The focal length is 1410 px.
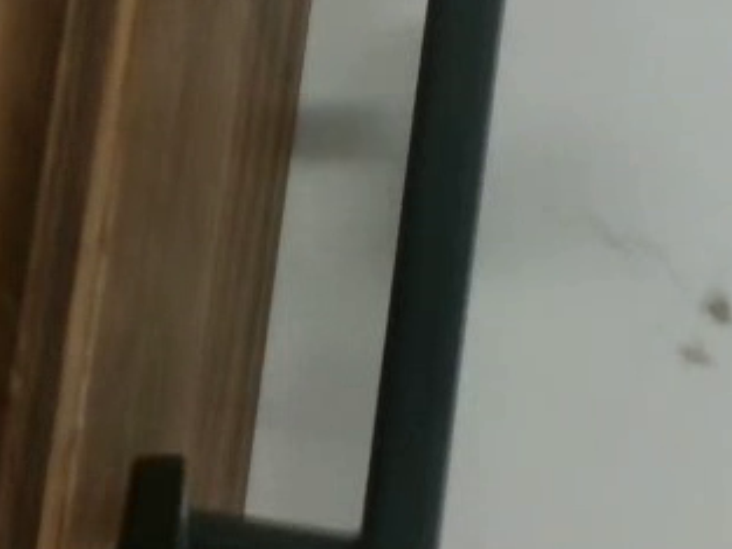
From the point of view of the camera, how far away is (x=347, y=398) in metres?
0.35

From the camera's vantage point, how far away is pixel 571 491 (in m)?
0.34

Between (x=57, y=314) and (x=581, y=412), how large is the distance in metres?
0.15

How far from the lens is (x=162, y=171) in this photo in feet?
0.86

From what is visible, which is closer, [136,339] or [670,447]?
[136,339]

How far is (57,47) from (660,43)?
172mm

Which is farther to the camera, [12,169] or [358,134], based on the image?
[358,134]

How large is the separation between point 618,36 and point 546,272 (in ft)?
0.20

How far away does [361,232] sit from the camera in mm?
357

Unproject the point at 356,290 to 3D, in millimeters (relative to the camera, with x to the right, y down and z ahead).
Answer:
(-2, 4, 356)

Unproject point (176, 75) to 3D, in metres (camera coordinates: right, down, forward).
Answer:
(-0.036, -0.038, 0.265)

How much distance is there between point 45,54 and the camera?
22.7 centimetres

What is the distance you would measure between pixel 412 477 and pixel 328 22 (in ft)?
0.43

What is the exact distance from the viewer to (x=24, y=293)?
0.741 ft

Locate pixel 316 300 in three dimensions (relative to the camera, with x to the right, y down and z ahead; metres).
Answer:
(-0.012, 0.007, 0.358)

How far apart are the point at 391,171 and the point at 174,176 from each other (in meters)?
0.10

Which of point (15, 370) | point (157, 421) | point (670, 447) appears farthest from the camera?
point (670, 447)

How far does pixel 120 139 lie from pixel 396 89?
0.431ft

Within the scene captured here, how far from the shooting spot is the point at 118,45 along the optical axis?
237 mm

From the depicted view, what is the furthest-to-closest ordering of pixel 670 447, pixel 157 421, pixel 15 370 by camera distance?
pixel 670 447
pixel 157 421
pixel 15 370

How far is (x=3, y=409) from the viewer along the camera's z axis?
0.738 feet

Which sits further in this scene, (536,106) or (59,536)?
(536,106)

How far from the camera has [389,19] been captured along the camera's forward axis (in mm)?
361
